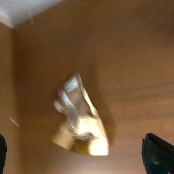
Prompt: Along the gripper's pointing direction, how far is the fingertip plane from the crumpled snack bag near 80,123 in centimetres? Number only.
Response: 28.2

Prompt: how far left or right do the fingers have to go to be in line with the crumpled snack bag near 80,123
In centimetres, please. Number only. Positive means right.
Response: +0.5

